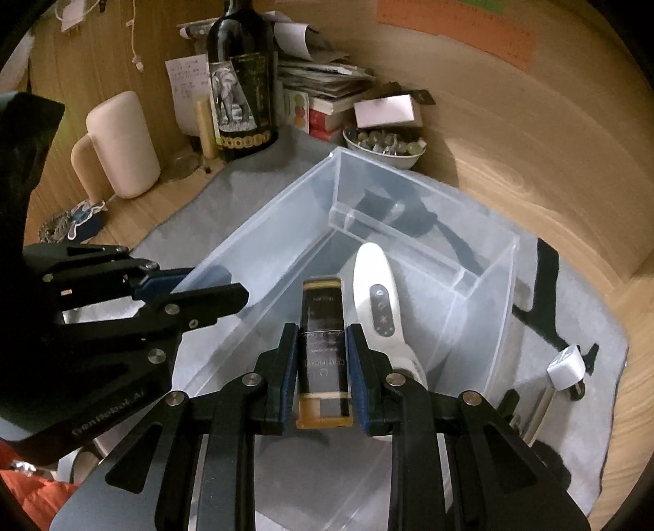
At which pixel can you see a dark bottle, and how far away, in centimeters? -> (323, 327), 11.6 centimetres
